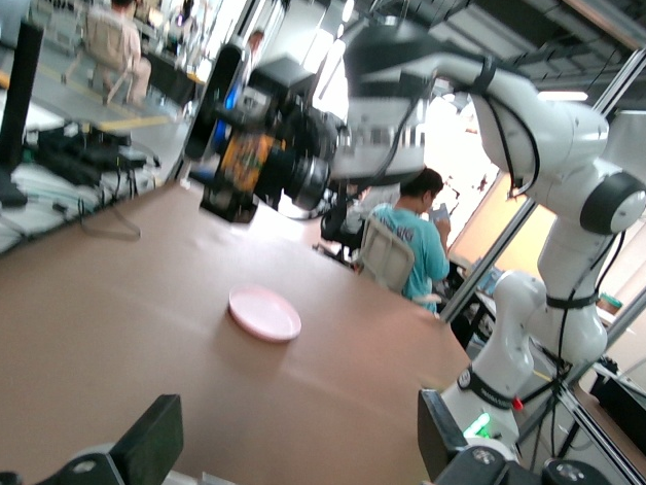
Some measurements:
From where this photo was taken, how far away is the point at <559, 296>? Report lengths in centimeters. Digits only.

78.1

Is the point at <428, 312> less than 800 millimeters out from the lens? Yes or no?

No

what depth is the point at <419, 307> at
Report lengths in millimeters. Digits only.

1684

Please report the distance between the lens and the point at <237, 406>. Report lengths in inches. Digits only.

26.9

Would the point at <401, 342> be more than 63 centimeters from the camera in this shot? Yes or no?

Yes

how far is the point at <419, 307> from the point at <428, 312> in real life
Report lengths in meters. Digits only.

0.050

